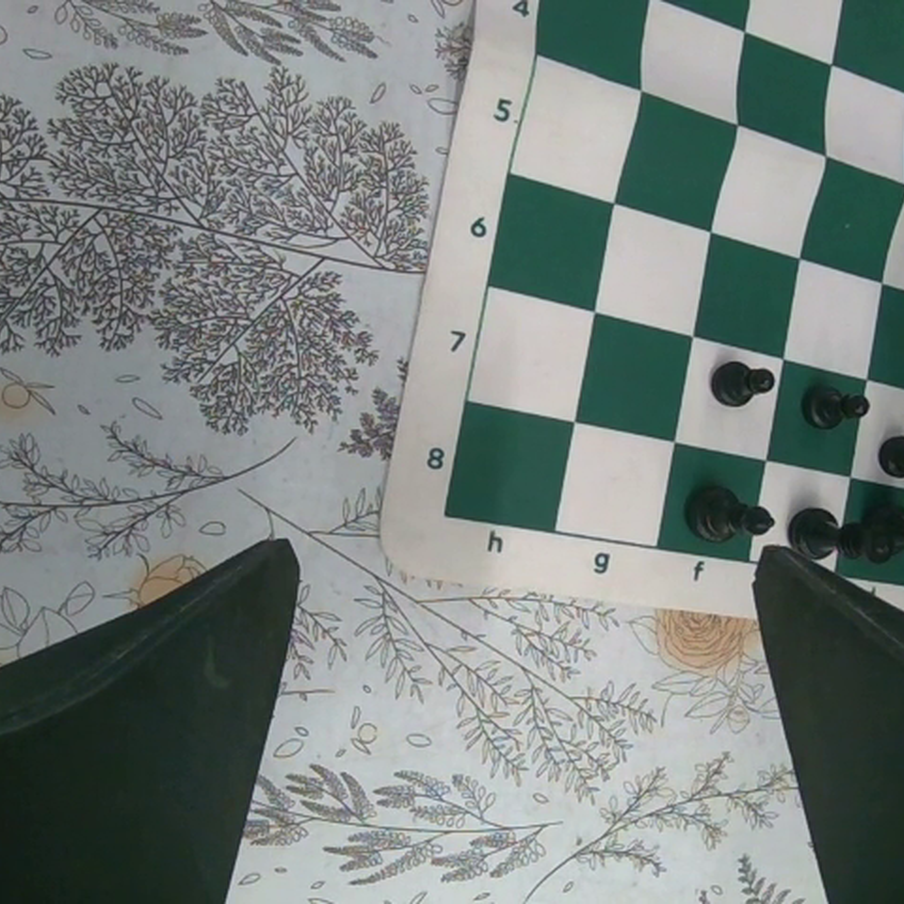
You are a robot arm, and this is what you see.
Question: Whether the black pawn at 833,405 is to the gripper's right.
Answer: Yes

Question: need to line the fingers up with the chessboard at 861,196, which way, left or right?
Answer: Right

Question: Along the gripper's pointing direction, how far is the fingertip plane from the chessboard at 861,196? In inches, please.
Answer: 7.3 in

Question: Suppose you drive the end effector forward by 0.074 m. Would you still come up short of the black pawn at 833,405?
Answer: Yes

